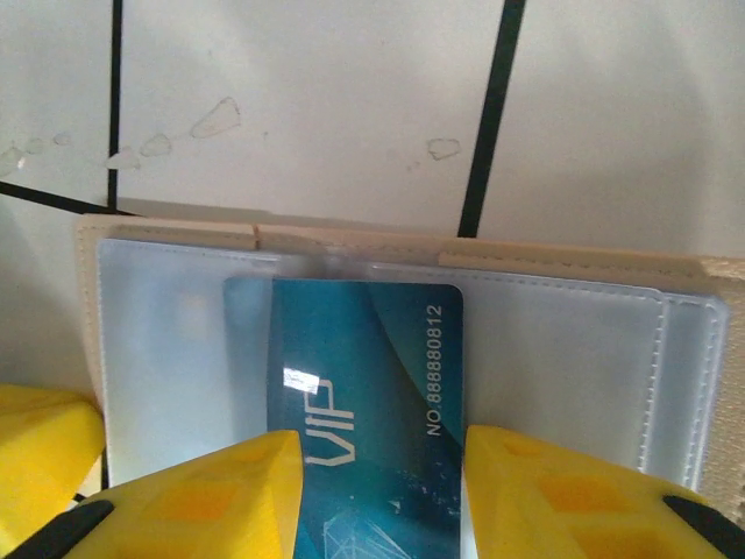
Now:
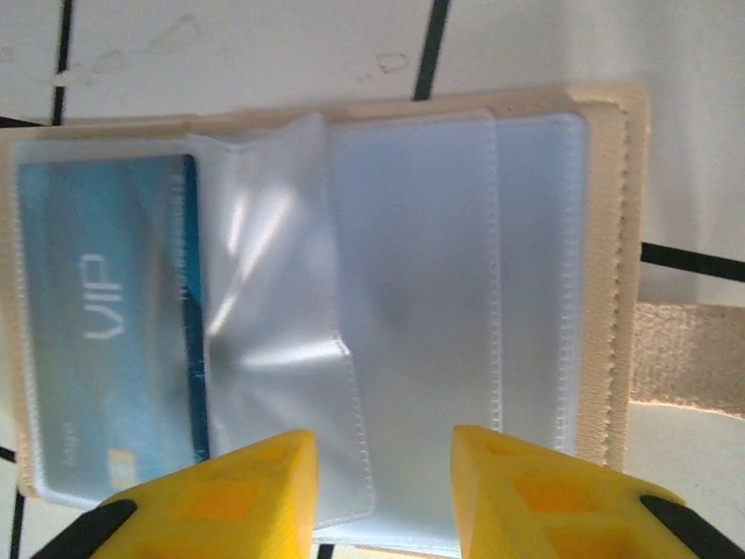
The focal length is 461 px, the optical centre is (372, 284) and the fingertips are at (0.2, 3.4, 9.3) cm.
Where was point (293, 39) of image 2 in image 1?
[336, 122]
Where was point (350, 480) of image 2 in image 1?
out of view
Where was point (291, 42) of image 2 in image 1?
[334, 126]
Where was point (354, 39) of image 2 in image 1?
[401, 122]
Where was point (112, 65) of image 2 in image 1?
[158, 149]
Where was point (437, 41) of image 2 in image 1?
[494, 129]
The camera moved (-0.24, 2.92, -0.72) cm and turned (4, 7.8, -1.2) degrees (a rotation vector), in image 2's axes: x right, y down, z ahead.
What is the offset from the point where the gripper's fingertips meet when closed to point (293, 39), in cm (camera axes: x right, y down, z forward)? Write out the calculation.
In image 1: (336, 122)
Lens distortion: small
With the camera's turn undone = (336, 122) rotated by (-4, -7.8, 1.2) degrees = (276, 153)
Disparity in y = 153 − 39 = 114 px
Pixels from centre = 153 − 284 = -131 px
Depth = (focal length × move down − pixels from centre × move ahead) / disparity = (461 × 2.92 − (-131) × (-0.72)) / 114 = (1346.12 − 94.32) / 114 = 1251.8 / 114 = 11.0 cm
Right of the camera = (x − centre x) × depth / focal length = (293 − 372) × 11.0 / 461 = -1.9 cm
Down from the camera = (y − centre y) × depth / focal length = (39 − 284) × 11.0 / 461 = -5.8 cm
Offset = (right, down, depth) − fingertips = (-1.9, -5.8, 11.0) − (0.2, 3.4, 9.3) = (-2.1, -9.2, 1.7) cm
Would closing now pinch that exact spot? no
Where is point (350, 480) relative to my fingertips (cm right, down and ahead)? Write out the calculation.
In image 1: out of view, so can't triangulate
Depth by eye ≈ 10.6 cm
Right of the camera = (x − centre x) × depth / focal length = (350 − 372) × 10.6 / 461 = -0.5 cm
Down from the camera = (y − centre y) × depth / focal length = (480 − 284) × 10.6 / 461 = 4.5 cm
Offset = (right, down, depth) − fingertips = (-0.5, 4.5, 10.6) − (0.2, 3.4, 9.3) = (-0.7, 1.1, 1.3) cm
Would closing now pinch that exact spot? maybe
